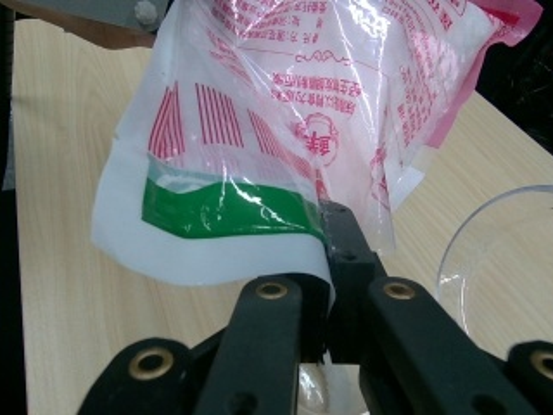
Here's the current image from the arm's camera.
How far back from the lens is the point at 502,298 in centimetres? Roughly is fine. Just the number.
=> 32
How far back from the lens is the point at 548,301 in centimetres? Roughly is fine. Just the number.
=> 32
How far back from the lens is the point at 75,189 in centimetres? Roughly is fine. Just the number.
=> 30
How far back from the lens is the point at 548,109 in centimetres? Roughly is fine. Just the number.
=> 172
How far back from the lens is the point at 196,319 in centimetres? Roughly is fine. Just the number.
=> 25
How far back from the lens is the point at 220,142 in centimetres? Roughly is fine. Just the number.
=> 9
How far apart are the point at 548,301 and the point at 196,319 in real space, point to point in centimetres? Roughly is fine. Just the number.
=> 30
